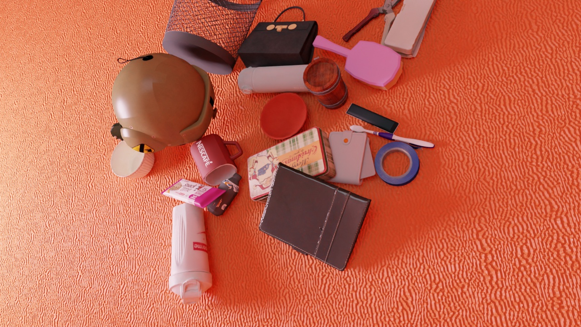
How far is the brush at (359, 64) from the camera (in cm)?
96.9
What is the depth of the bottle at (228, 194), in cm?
99.7
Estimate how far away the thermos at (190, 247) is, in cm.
95.9
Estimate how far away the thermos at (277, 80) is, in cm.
103.2
